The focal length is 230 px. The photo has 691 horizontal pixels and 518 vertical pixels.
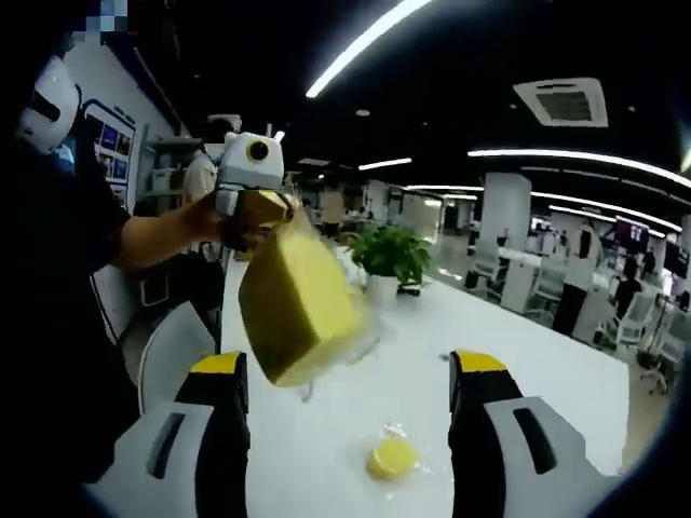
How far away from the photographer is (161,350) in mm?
311

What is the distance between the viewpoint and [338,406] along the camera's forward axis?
0.41m

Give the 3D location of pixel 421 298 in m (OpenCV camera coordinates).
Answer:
(0.354, 0.206, 1.043)

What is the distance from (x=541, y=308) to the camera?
7.383 ft

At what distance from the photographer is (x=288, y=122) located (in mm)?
3644

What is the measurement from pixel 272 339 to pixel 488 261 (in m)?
3.51

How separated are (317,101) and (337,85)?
0.55 meters

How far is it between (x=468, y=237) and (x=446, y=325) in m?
5.25

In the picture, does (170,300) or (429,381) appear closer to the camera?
(429,381)

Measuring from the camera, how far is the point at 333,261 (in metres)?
0.14

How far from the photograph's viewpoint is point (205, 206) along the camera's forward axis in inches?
9.32

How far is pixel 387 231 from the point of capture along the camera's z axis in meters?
0.90

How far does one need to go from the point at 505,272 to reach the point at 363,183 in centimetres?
422.5

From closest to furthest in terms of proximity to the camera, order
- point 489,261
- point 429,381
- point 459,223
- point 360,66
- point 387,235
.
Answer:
point 429,381, point 387,235, point 360,66, point 489,261, point 459,223

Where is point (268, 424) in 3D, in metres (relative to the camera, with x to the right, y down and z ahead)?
(-0.153, 0.326, 0.331)

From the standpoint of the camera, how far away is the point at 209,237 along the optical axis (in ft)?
0.85

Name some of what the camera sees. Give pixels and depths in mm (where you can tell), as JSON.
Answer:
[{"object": "white table", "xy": [540, 366]}, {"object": "potted plant", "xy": [389, 253], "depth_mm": 889}, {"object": "large yellow silicone block", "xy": [296, 301], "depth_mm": 110}, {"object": "small yellow block", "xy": [392, 459]}]

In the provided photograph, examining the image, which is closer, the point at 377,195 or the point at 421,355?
the point at 421,355
